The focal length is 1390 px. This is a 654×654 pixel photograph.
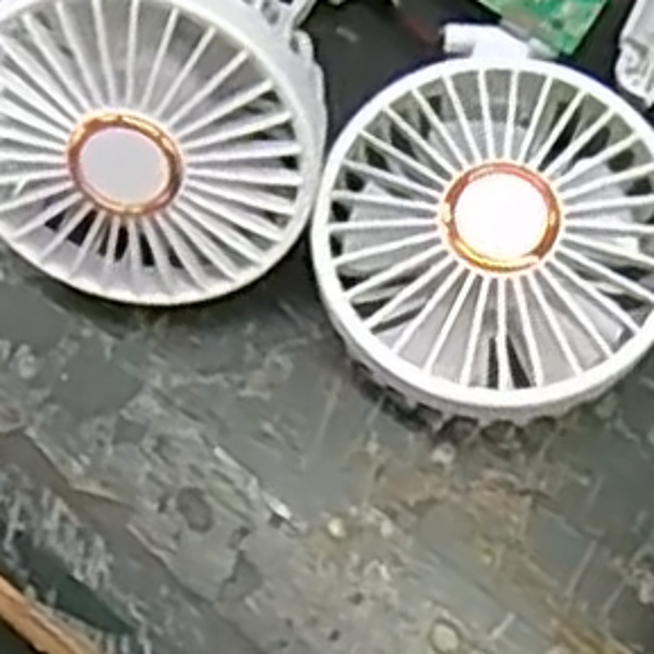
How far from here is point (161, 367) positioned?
0.36 metres

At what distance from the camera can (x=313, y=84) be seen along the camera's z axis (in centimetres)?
32.6

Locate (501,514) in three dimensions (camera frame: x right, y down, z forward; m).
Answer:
(0.043, 0.047, 0.352)

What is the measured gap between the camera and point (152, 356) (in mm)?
365

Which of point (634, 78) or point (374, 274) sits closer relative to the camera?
point (374, 274)

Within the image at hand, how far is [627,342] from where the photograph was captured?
0.32 meters

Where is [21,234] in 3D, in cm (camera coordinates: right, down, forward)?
(-7.6, -2.3, 34.1)

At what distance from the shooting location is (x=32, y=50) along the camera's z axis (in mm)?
308

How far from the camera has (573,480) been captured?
1.161ft

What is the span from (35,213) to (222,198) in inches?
1.92

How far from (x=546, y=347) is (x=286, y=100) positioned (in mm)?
81

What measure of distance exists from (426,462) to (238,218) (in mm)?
80

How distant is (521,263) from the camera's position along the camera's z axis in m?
0.32

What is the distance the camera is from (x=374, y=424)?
0.36 m

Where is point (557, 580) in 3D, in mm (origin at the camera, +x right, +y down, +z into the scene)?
(57, 62, 347)

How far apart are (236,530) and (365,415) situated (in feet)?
0.14

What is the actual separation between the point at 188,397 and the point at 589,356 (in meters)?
0.10

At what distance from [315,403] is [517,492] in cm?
5.6

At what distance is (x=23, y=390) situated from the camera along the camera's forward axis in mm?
364

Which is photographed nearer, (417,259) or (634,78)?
(417,259)
